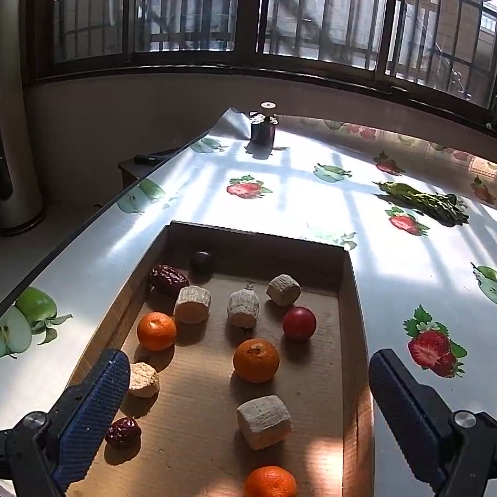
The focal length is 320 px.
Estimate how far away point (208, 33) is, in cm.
125.7
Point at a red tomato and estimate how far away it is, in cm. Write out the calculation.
Position in the image: (299, 320)
Endpoints: (299, 306), (299, 341)
Size in pixels = 341 − 306 = 35 px
Physical size ≈ 3.0 cm
Depth = focal length × physical size / size in pixels = 320 × 3.0 / 35 = 27.4 cm
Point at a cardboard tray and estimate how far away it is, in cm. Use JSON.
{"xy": [173, 491], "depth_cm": 16.9}
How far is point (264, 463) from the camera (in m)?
0.191
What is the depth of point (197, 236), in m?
0.354
